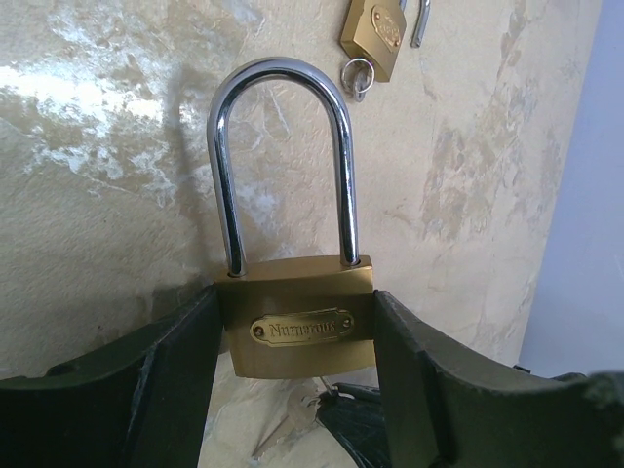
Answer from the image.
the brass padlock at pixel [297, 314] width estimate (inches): 1.8
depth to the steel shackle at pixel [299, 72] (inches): 4.7
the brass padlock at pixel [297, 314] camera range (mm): 137
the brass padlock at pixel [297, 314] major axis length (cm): 11.3
